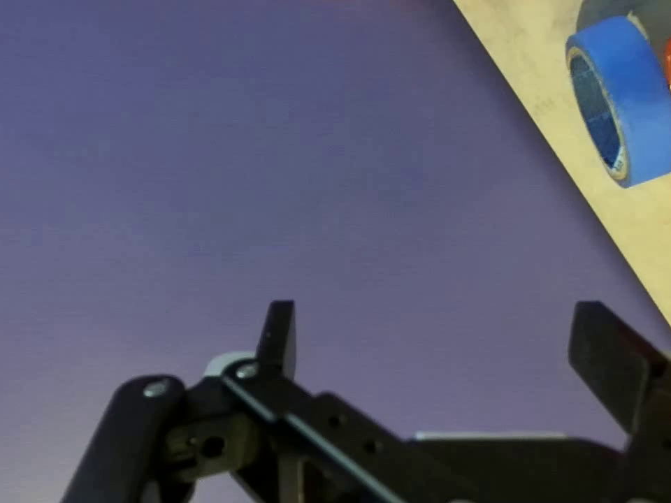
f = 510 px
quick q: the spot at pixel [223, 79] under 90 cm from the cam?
Yes
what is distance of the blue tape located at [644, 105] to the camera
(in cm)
About 25 cm
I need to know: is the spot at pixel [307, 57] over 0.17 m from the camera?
Yes
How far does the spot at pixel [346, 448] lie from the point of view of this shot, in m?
About 0.08 m
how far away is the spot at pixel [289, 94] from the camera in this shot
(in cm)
About 41 cm
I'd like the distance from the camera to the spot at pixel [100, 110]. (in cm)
About 39 cm
